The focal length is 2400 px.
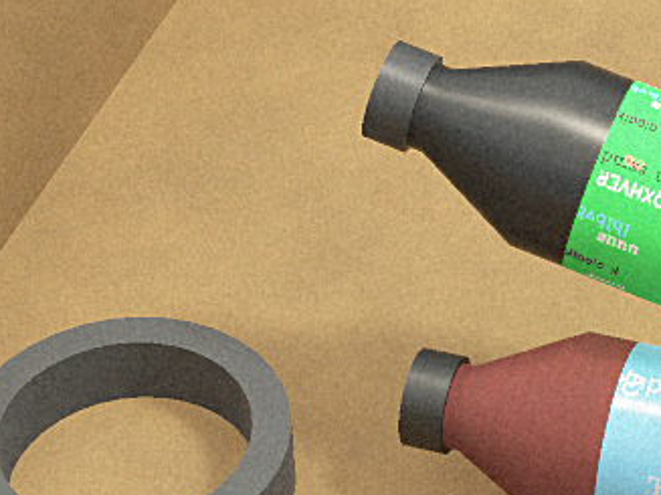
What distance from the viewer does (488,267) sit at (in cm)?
80.5

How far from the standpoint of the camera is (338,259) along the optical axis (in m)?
0.81

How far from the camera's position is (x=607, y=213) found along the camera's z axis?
0.66m

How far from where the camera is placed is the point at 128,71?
896mm

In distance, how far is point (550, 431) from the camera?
676 millimetres

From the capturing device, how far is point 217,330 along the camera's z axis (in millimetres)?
753
